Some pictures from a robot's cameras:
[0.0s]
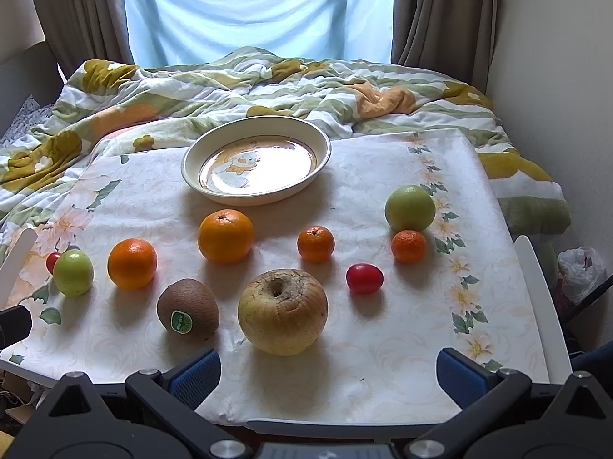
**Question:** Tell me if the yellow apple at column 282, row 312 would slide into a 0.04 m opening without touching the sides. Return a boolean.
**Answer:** False

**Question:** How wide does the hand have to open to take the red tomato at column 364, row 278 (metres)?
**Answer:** 0.036 m.

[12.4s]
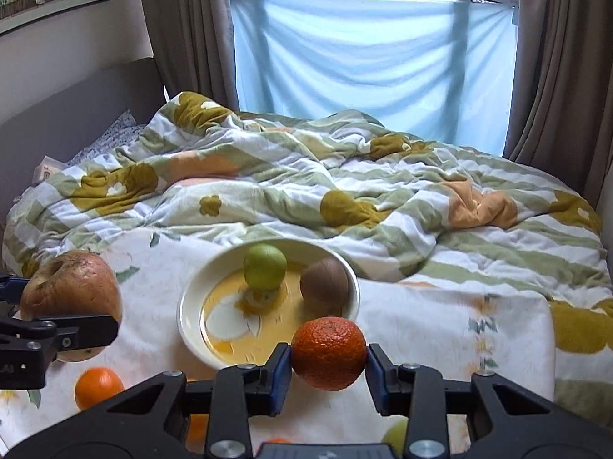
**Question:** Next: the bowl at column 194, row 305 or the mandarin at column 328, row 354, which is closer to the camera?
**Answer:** The mandarin.

